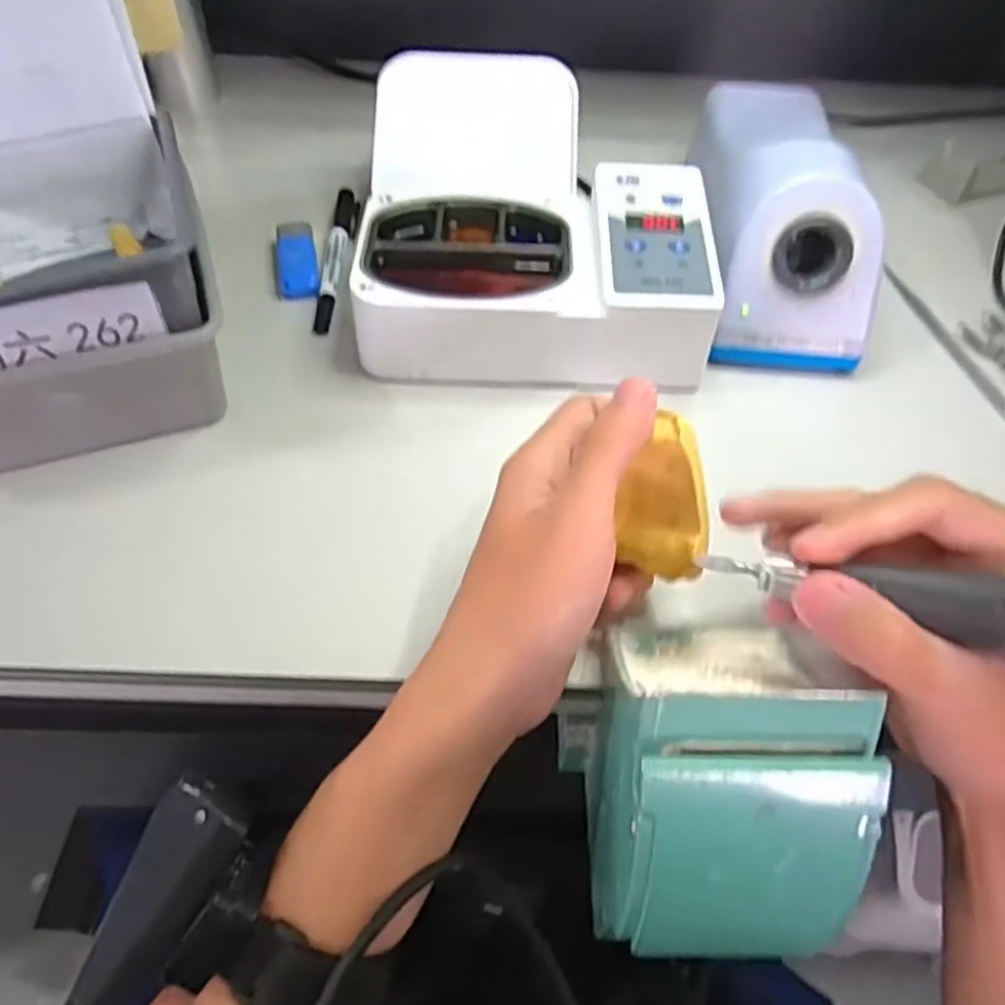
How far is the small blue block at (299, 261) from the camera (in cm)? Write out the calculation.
Edge pixels: (292, 223), (299, 299)
Physical size parallel to the image plane ≈ 4.7 cm
Size in pixels = √((299 − 292)² + (299 − 223)²) = 76 px
Focal length ≈ 770 px
Distance from the camera = focal length × physical size / size in pixels = 770 × 4.7 / 76 = 47.6 cm
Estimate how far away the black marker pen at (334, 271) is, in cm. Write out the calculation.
Edge pixels: (352, 190), (316, 335)
Physical size parallel to the image plane ≈ 9.3 cm
Size in pixels = √((352 − 316)² + (335 − 190)²) = 149 px
Distance from the camera = focal length × physical size / size in pixels = 770 × 9.3 / 149 = 48.1 cm
